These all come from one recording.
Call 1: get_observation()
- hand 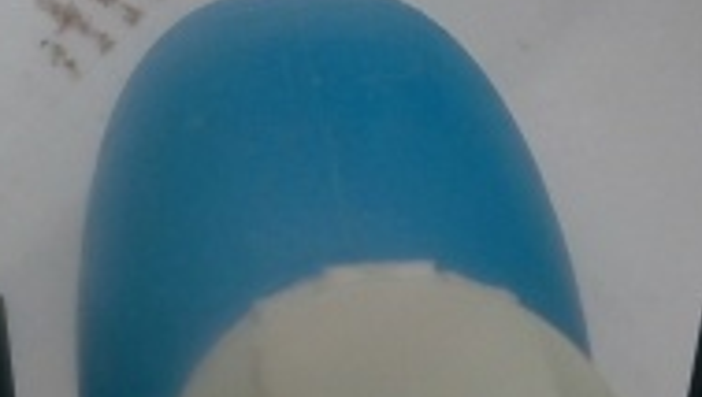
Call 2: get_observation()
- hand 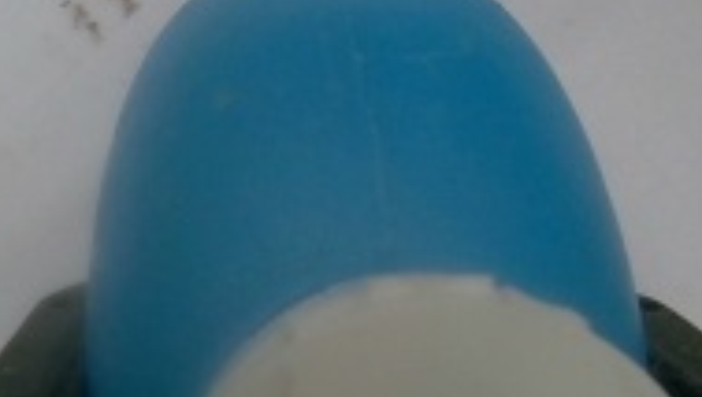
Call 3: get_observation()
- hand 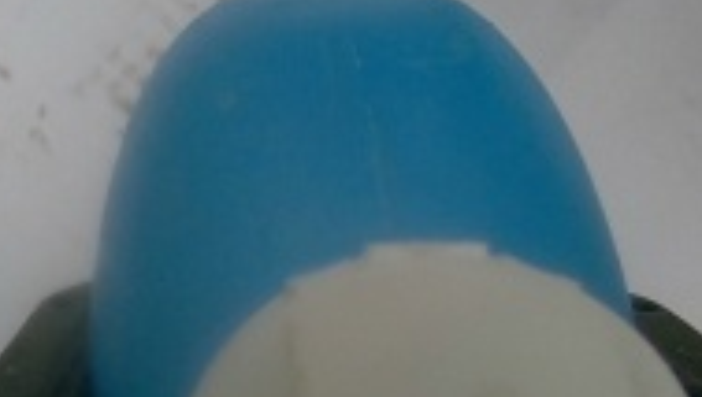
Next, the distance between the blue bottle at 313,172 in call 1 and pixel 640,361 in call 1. Approx. 21.2 cm
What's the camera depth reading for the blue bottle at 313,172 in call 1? Approx. 7.1 cm
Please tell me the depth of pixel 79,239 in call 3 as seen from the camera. Approx. 31.1 cm
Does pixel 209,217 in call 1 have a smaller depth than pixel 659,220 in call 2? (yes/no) Yes
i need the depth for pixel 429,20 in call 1 Approx. 24.3 cm
